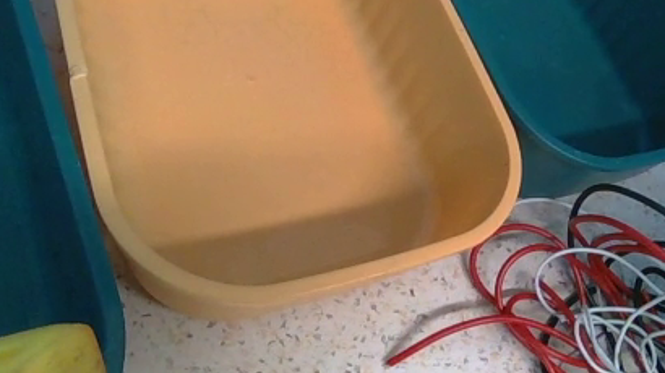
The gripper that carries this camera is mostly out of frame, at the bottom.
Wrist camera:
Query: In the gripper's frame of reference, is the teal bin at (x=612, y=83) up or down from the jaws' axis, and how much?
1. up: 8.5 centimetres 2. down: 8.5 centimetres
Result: 2. down: 8.5 centimetres
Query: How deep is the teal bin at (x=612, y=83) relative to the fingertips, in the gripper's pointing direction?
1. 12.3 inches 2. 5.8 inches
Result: 1. 12.3 inches
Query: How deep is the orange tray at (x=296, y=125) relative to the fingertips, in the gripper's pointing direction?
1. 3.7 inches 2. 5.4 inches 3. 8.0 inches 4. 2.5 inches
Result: 3. 8.0 inches
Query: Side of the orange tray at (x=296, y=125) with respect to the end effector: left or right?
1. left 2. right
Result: 1. left
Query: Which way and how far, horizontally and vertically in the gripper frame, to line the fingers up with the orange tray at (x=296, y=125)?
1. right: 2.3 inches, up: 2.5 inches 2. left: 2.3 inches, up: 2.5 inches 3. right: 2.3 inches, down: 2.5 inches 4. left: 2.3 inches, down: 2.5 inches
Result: 4. left: 2.3 inches, down: 2.5 inches
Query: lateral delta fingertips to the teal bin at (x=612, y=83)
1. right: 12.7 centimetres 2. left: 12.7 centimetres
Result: 1. right: 12.7 centimetres
